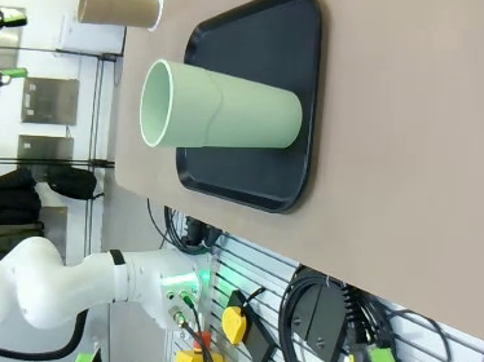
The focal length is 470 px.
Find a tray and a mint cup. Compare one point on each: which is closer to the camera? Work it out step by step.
Tray: at (264, 42), depth ≈ 55.6 cm
Mint cup: at (192, 106), depth ≈ 42.0 cm
Compare the depths: 42.0 < 55.6
Closer to the camera: mint cup
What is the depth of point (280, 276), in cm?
78.0
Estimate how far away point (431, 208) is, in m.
0.351
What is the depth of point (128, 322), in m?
3.952
